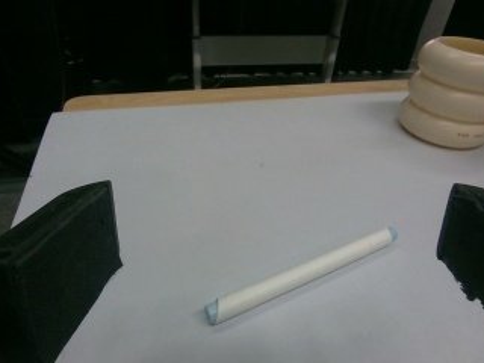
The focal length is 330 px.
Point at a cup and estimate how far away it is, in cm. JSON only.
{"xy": [465, 91], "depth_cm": 32.8}
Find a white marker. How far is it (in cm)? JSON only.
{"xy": [301, 276], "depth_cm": 20.6}
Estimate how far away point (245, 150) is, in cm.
33.4
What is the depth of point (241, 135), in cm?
35.9
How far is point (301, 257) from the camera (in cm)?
22.6
